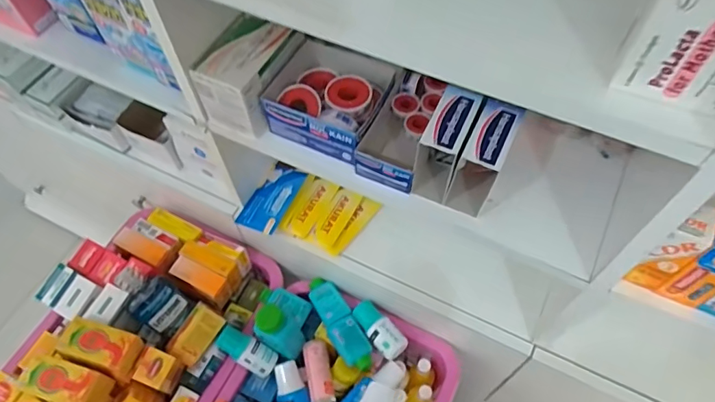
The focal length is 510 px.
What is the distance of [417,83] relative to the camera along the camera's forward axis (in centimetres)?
61.0

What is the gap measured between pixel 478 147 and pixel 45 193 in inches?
50.91

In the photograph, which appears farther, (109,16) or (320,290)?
(320,290)

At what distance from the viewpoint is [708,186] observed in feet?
1.14

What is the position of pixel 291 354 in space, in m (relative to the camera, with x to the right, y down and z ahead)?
(-0.103, 0.237, 0.781)

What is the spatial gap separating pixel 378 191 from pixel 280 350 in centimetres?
28.8

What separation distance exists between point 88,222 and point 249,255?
82.4 centimetres

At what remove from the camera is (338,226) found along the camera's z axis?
30.19 inches

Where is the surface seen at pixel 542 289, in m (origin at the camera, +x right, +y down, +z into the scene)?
(0.267, 0.127, 0.728)

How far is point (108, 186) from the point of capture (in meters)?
1.37

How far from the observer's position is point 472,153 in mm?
482

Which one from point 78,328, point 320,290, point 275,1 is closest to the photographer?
point 275,1

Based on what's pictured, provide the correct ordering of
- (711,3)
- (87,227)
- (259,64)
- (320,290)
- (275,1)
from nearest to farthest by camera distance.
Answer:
(711,3), (275,1), (259,64), (320,290), (87,227)

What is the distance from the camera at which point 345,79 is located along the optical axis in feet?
1.97

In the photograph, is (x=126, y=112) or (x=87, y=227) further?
(x=87, y=227)

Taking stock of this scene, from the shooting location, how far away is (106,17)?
598 millimetres

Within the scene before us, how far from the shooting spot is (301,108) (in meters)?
0.60

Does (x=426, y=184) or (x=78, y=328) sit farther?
(x=78, y=328)

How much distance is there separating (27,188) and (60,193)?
8.6 cm

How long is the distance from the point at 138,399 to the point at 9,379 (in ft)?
0.61

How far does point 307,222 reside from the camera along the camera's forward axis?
0.78 m

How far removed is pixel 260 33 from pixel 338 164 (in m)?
0.27

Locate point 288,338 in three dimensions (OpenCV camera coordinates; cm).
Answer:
(-10.6, 21.2, 78.1)
